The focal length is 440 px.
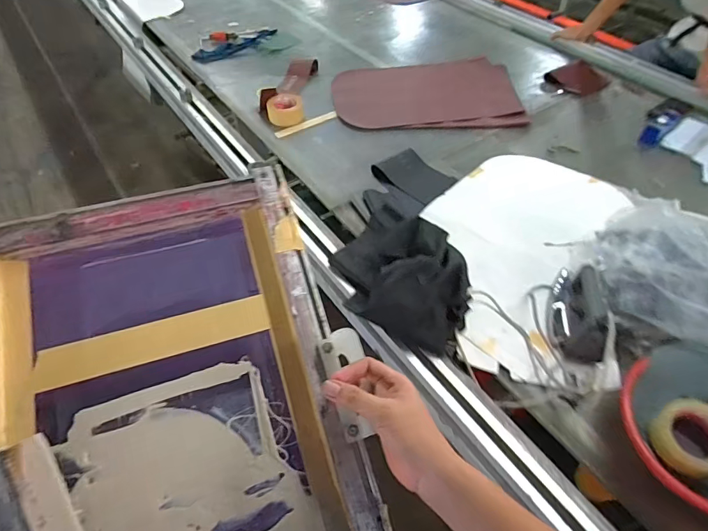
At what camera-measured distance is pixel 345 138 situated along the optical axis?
4.339 feet

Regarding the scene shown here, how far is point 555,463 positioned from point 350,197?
74.4 cm

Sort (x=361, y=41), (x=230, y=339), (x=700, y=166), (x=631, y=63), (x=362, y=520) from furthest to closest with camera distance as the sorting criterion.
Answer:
(x=361, y=41)
(x=631, y=63)
(x=700, y=166)
(x=230, y=339)
(x=362, y=520)

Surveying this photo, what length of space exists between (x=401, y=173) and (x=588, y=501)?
843 mm

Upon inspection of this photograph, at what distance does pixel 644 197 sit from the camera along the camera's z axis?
1078 mm

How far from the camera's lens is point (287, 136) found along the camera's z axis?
1.31 meters

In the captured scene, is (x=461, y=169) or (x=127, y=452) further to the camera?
(x=461, y=169)

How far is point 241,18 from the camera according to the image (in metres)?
1.83

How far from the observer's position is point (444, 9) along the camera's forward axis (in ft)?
6.33

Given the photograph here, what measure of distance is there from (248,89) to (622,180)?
3.895 ft

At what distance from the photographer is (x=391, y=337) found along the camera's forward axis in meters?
0.85

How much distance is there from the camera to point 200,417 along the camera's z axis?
504 mm

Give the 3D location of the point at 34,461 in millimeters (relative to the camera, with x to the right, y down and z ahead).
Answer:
(-291, 179, 415)

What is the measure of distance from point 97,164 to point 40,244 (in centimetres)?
215.5

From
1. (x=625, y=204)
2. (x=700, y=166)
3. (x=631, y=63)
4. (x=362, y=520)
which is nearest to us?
(x=362, y=520)

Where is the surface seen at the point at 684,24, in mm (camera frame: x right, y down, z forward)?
(1072, -780, 1398)

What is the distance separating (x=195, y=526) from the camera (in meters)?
0.46

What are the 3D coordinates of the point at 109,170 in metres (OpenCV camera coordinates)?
(-1.285, -0.500, 2.380)

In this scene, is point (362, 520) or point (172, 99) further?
point (172, 99)

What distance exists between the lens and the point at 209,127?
1.32m

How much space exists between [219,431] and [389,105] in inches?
45.45

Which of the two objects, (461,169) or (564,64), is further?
(564,64)

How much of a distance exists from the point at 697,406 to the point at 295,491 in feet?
2.04
